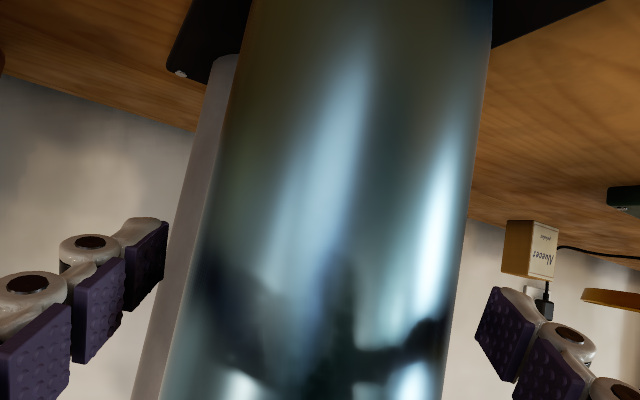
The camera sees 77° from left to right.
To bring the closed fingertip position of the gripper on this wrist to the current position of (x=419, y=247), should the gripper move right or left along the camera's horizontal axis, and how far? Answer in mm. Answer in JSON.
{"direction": "right", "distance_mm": 26}

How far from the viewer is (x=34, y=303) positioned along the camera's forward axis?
0.086 m

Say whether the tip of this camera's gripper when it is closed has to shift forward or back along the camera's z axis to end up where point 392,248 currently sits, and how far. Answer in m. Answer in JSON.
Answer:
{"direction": "back", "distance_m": 0.032}

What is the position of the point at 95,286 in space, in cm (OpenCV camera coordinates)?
(-5.4, 2.1, 9.8)

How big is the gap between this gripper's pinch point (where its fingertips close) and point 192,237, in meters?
0.116

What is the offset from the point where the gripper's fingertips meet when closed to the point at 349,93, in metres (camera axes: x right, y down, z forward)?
(0.006, -0.060, -0.029)

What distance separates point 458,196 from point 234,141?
0.246 ft

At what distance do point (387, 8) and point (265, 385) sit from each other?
0.371ft

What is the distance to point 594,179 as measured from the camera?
395 mm

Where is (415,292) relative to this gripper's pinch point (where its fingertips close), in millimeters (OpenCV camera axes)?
(25, -3, -29)

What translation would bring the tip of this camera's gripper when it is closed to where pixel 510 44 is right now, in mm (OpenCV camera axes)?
(96, -110, 63)

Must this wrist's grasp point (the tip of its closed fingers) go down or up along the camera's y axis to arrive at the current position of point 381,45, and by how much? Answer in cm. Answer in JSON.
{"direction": "up", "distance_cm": 7.5}

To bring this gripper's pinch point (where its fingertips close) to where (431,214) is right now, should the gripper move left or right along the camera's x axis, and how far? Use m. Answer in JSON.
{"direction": "right", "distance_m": 0.031}

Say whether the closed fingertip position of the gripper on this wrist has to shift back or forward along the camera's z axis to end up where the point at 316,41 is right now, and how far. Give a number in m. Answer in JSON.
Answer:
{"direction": "back", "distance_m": 0.024}

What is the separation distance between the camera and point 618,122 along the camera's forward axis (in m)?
0.270

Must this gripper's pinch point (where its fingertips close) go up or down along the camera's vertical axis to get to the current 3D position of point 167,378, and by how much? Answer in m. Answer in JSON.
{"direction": "down", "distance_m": 0.028}

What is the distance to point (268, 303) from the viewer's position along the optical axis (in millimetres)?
111

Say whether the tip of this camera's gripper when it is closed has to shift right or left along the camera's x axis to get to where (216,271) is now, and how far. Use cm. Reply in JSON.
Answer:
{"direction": "left", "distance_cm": 3.4}

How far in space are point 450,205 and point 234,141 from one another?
0.072 meters

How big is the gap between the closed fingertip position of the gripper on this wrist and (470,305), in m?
0.681
